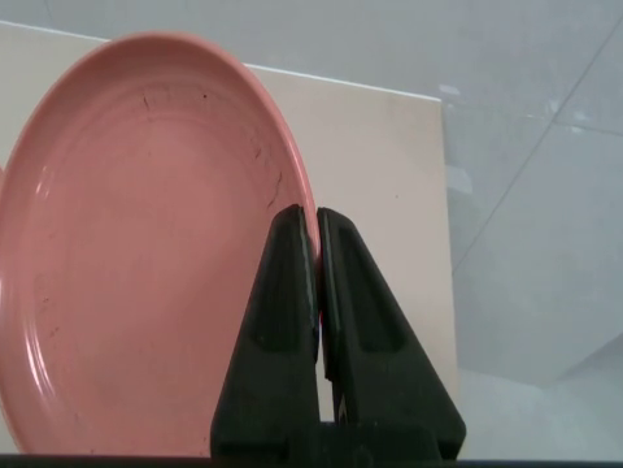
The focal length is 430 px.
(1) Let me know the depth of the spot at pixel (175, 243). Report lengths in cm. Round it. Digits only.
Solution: 18
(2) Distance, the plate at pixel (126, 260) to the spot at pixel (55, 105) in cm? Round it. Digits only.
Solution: 8
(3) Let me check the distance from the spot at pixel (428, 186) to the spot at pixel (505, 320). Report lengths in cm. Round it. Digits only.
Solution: 67
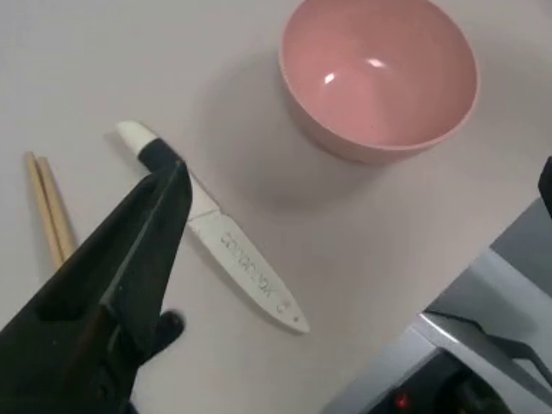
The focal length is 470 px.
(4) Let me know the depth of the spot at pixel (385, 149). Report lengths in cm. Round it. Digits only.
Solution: 29
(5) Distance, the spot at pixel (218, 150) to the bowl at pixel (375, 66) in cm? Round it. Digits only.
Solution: 14
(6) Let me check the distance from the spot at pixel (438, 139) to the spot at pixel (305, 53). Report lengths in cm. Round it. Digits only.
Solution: 12
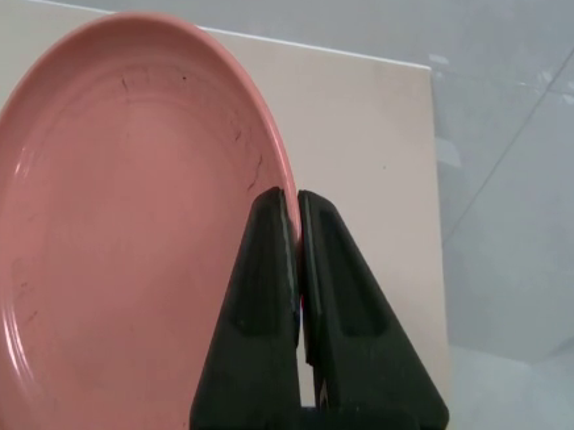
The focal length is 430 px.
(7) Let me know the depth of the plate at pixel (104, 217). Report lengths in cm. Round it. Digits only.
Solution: 19
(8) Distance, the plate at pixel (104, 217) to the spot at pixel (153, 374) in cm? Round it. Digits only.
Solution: 7
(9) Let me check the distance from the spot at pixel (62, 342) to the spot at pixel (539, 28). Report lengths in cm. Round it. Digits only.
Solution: 63
